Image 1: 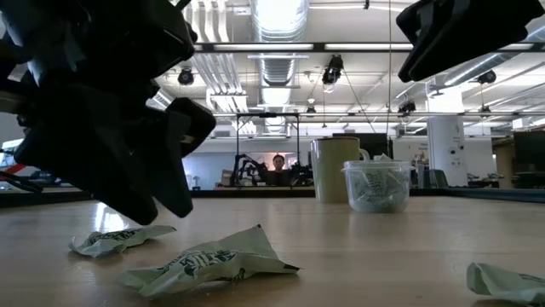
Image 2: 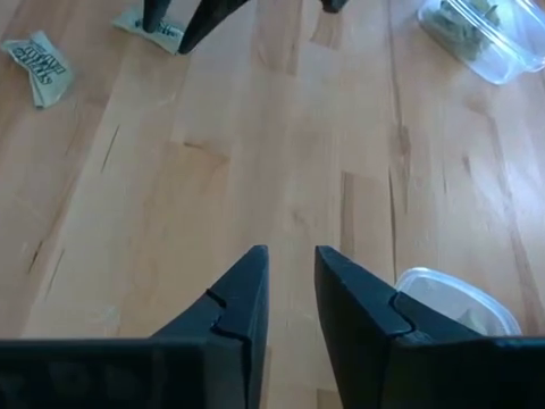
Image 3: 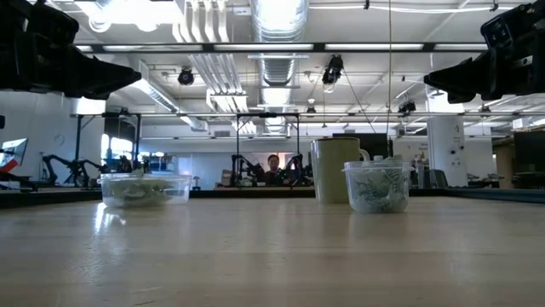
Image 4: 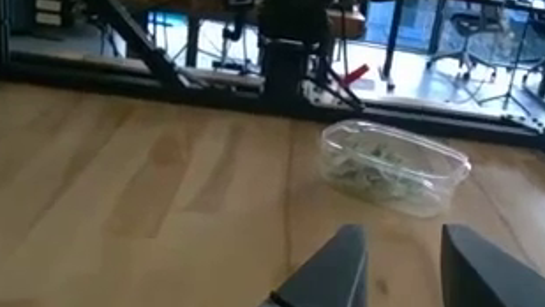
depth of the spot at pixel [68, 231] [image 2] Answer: The spot at pixel [68, 231] sits about 8.3 inches away.
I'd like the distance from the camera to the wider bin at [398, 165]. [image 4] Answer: About 21.0 inches.
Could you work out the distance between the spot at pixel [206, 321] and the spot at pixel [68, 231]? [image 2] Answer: I'd say 7.1 inches.
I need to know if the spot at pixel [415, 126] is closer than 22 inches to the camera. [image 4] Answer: No
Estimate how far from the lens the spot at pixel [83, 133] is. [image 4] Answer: Roughly 24.8 inches from the viewpoint.
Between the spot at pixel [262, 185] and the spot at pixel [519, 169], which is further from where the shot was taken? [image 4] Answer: The spot at pixel [519, 169] is farther.
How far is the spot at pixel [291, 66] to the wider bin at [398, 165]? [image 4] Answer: They're about 10.0 inches apart.
